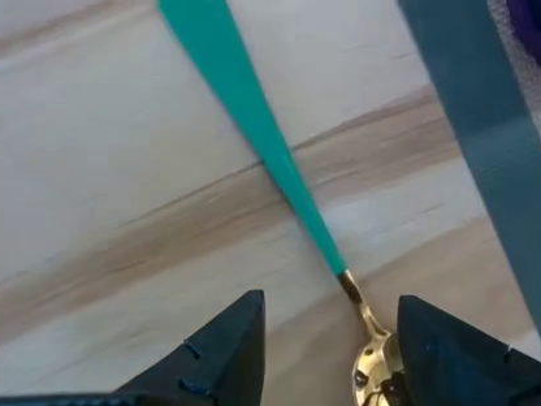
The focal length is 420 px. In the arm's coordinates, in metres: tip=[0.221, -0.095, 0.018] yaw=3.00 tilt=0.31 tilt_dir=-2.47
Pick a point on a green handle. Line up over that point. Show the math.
Green handle: at (200, 21)
Spot straight below the gripper: (319, 293)
Gap right in the image ~ -0.032 m
Gap up in the image ~ 0.077 m
Image right, in the arm's axes = (cos(yaw), sin(yaw)) = (cos(3.00), sin(3.00)) = (-0.990, 0.141)
Image up, in the arm's axes = (-sin(yaw), cos(yaw)) = (-0.141, -0.990)
Move = gap right * image right + gap up * image up = -0.032 * (-0.990, 0.141) + 0.077 * (-0.141, -0.990) = (0.021, -0.081) m
Target = tip + move = (0.221, -0.095) + (0.021, -0.081) = (0.242, -0.176) m
Distance to move = sqrt(0.021**2 + (-0.081)**2) = 0.084 m
Already lined up (within 0.02 m)? 0.084 >= 0.02, so no
